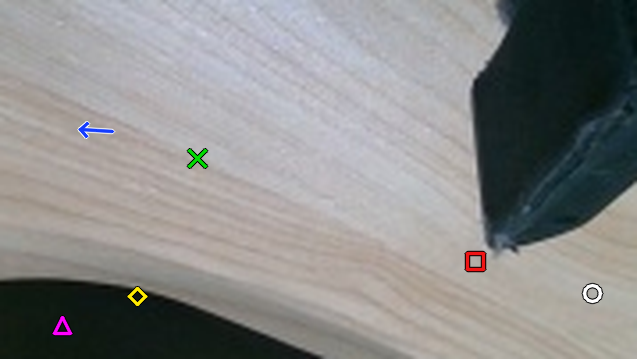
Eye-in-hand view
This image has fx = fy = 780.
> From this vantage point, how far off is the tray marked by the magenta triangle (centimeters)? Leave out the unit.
18.7
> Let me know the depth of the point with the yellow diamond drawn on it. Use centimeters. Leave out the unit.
20.0
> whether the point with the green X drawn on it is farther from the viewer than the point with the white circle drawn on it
No.
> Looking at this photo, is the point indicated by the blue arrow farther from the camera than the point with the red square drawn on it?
No.
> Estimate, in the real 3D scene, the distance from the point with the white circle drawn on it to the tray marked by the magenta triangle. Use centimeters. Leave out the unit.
13.9
